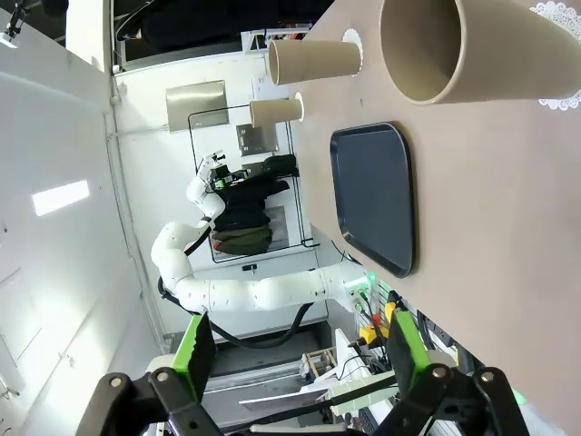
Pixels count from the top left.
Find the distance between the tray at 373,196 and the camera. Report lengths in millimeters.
622 mm
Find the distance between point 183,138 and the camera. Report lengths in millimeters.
3953 mm
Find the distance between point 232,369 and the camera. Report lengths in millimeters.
5330 mm
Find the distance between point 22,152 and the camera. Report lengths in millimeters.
1683 mm
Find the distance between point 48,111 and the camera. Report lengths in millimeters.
2029 mm
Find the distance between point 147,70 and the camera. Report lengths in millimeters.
3565 mm
